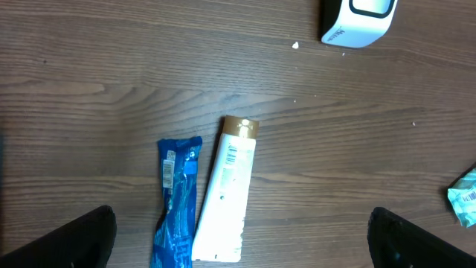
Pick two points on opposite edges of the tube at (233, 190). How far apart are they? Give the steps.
Physical span ≈ 5.4 cm
Endpoints: (208, 187), (248, 192)
Span in pixels = √((248 − 208)² + (192 − 187)²) = 40 px
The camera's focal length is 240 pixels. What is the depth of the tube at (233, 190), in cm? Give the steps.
Distance = focal length × physical span ÷ span in pixels = 240 × 5.4 ÷ 40 = 32.4 cm
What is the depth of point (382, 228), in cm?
8.1
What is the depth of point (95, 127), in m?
0.320
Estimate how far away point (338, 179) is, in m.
0.408
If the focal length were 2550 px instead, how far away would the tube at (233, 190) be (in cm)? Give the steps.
Distance = focal length × physical span ÷ span in pixels = 2550 × 5.4 ÷ 40 = 344.2 cm
